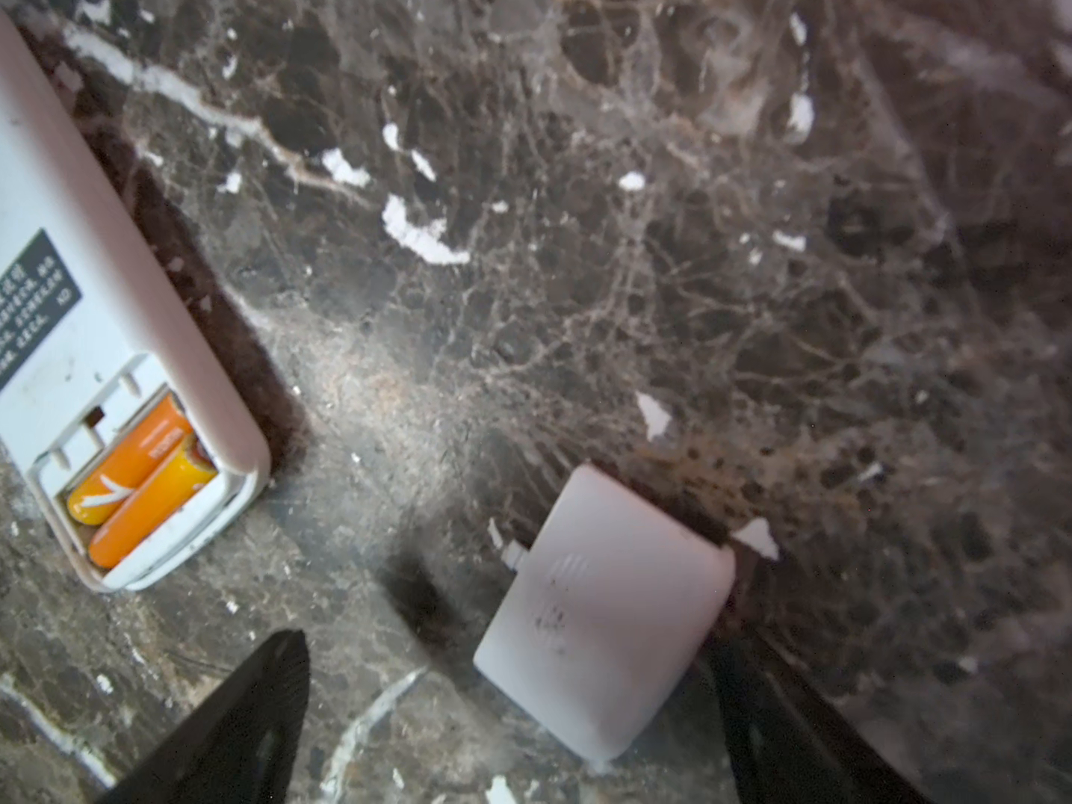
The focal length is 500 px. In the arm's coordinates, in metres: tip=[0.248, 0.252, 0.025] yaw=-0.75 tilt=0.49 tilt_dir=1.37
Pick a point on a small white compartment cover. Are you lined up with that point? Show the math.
Small white compartment cover: pixel (604, 607)
Spot straight below the gripper: (514, 634)
Gap right in the picture ≈ 0.018 m
Gap up in the picture ≈ 0.009 m
Picture right, in the arm's axes = (cos(yaw), sin(yaw)) = (cos(-0.75), sin(-0.75)) = (0.732, -0.682)
Picture up, in the arm's axes = (-sin(yaw), cos(yaw)) = (0.682, 0.732)
Move = gap right · picture right + gap up · picture up = 0.018 · (0.732, -0.682) + 0.009 · (0.682, 0.732) = (0.019, -0.006) m
Target = tip + move = (0.248, 0.252) + (0.019, -0.006) = (0.267, 0.246) m
Distance to move = √(0.019² + (-0.006)²) = 0.01992 m
Lined up (within 0.02 m)? 0.01992 < 0.02, so yes
